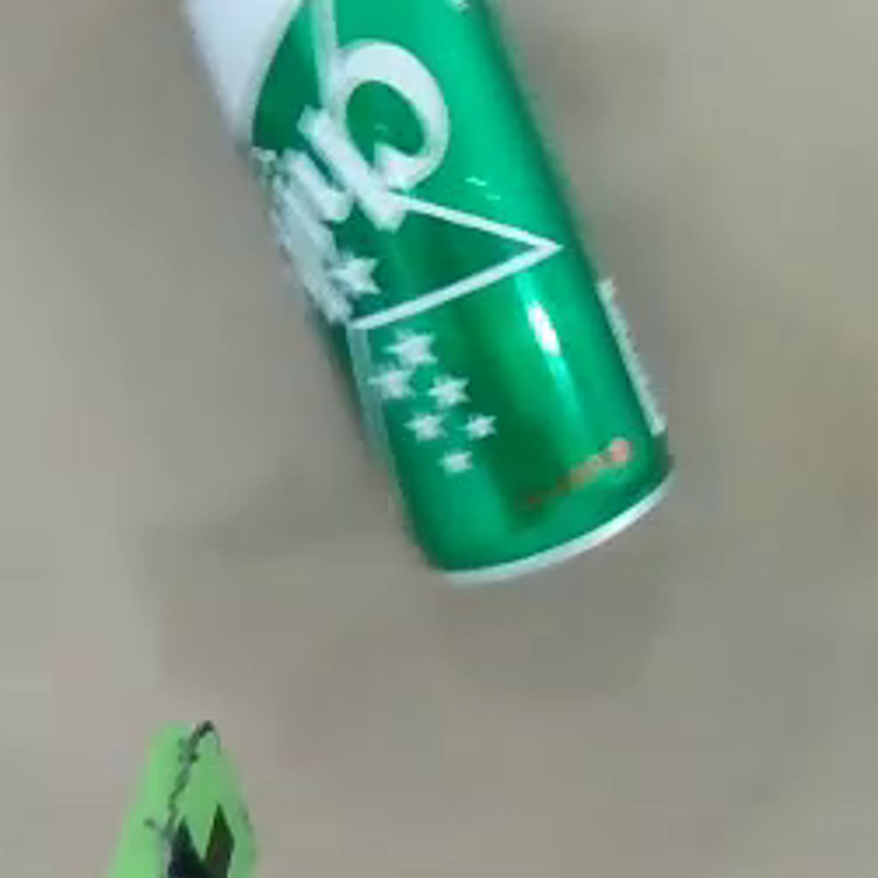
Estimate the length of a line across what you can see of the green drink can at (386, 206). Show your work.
Physical span ≈ 4.8 cm
Endpoints: (284, 248), (544, 143)
Apparent span = √((544 - 284)² + (248 - 143)²) = 280 px
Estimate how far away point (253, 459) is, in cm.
26.1
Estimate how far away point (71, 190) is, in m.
0.248
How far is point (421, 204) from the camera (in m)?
0.204
